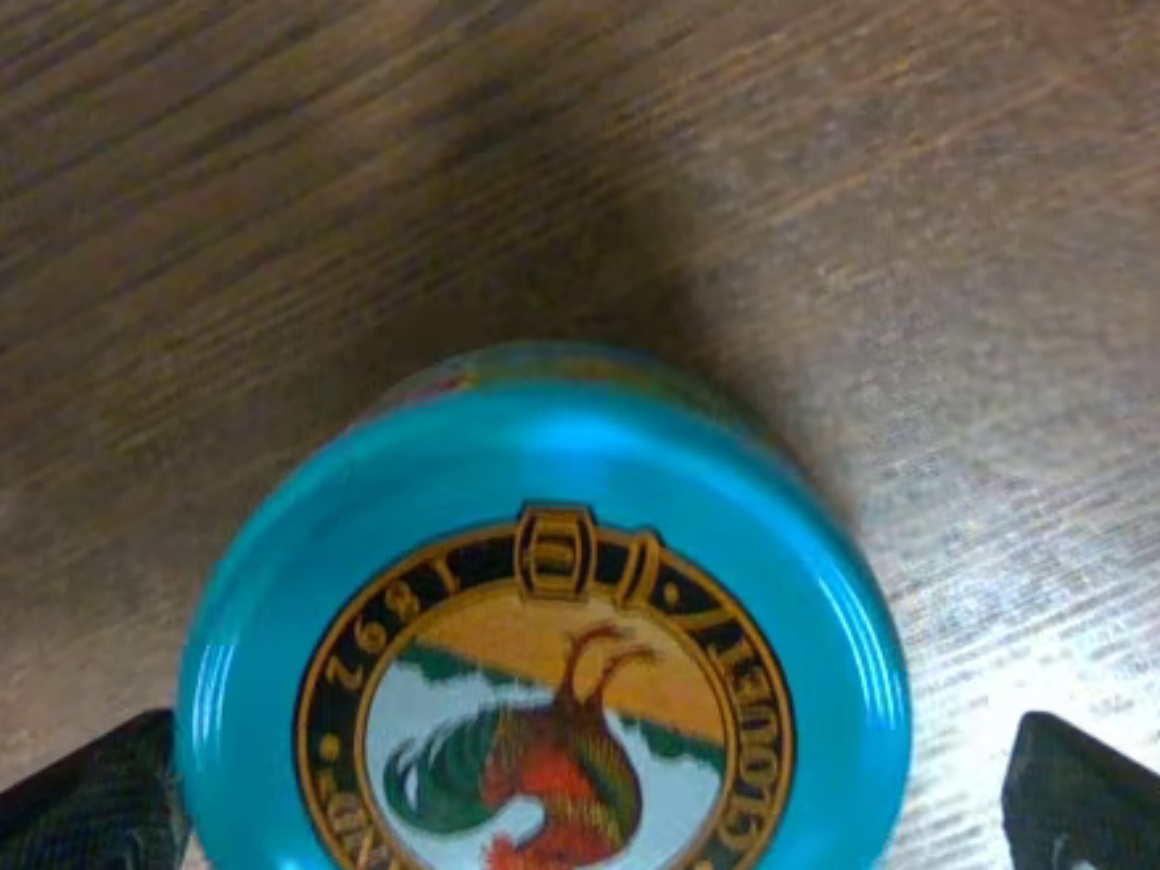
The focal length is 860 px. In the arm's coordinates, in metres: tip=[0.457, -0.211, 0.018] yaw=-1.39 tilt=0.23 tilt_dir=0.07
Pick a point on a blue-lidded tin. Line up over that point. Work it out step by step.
Blue-lidded tin: pixel (545, 643)
Where the gripper would land: (598, 756)
Offset right in the picture ≈ -0.005 m
Offset up in the picture ≈ 0.017 m
Picture right, in the arm's axes = (cos(yaw), sin(yaw)) = (cos(-1.39), sin(-1.39)) = (0.180, -0.984)
Picture up, in the arm's axes = (-sin(yaw), cos(yaw)) = (0.984, 0.180)
Move = offset right × picture right + offset up × picture up = -0.005 × (0.180, -0.984) + 0.017 × (0.984, 0.180) = (0.016, 0.008) m
New position = tip + move = (0.457, -0.211) + (0.016, 0.008) = (0.473, -0.203) m
Length of the move = √(0.016² + 0.008²) = 0.018 m
Lined up already (within 0.02 m)? 0.018 < 0.02, so yes
